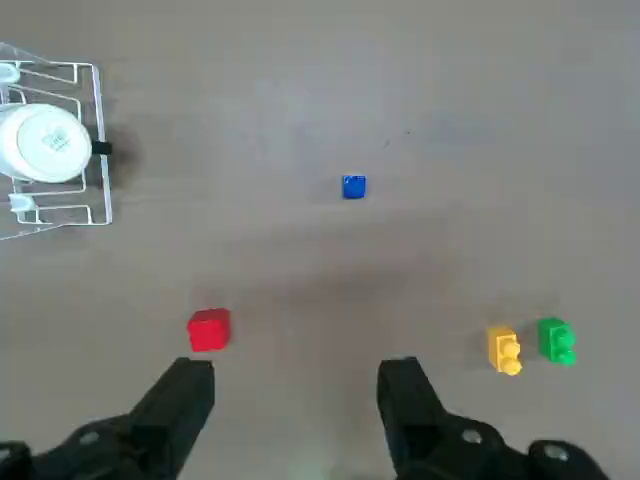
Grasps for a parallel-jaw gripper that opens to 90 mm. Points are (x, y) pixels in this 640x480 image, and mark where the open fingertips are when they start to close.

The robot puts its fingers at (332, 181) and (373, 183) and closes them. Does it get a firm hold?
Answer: Yes

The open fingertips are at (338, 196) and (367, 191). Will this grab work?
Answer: Yes

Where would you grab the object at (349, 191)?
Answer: [[335, 187], [369, 187]]

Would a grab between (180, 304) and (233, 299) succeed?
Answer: No

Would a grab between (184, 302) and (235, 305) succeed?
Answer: No

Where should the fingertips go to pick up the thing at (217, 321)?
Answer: [[207, 300], [217, 354]]

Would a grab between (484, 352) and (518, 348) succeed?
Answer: Yes

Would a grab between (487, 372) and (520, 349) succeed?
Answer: Yes

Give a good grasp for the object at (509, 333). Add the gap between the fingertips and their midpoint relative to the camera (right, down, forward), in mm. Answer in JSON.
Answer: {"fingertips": [[478, 348], [524, 351]], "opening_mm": 77, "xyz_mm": [288, 170, 621]}

